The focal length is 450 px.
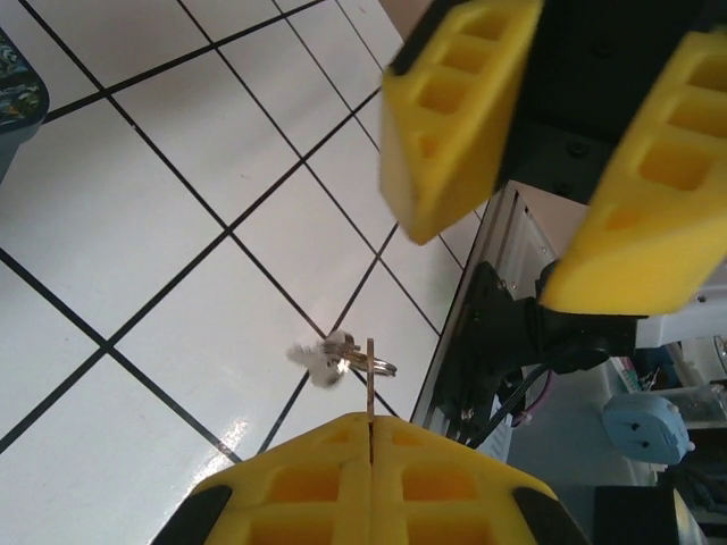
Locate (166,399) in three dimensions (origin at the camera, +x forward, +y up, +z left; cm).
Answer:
(22.3, -6.2, 9.7)

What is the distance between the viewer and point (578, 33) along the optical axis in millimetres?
123

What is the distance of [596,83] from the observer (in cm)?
12.8

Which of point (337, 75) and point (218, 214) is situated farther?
point (337, 75)

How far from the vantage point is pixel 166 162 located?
26.1cm

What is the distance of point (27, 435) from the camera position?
180mm

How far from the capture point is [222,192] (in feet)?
0.932

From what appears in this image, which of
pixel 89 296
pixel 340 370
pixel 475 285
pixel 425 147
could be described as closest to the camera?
pixel 425 147

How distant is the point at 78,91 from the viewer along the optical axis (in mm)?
236

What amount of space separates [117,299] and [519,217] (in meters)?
0.559

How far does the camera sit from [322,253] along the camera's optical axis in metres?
0.334

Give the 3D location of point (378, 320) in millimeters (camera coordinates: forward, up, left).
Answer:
(358, -36, -14)

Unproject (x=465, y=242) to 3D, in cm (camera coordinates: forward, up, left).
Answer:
(50.5, 3.7, -11.6)

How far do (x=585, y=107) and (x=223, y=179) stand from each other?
0.219 m

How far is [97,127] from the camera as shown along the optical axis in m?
0.237

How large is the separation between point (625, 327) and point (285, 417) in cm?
25.4

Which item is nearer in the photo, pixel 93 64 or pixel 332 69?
pixel 93 64

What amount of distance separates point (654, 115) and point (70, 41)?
0.920ft

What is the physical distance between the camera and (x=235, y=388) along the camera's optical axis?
252 millimetres

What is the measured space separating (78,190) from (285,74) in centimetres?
20.3

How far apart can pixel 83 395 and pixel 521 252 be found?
1.798 ft

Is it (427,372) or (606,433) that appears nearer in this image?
(427,372)

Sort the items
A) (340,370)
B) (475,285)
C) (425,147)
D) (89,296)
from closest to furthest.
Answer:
(425,147), (89,296), (340,370), (475,285)
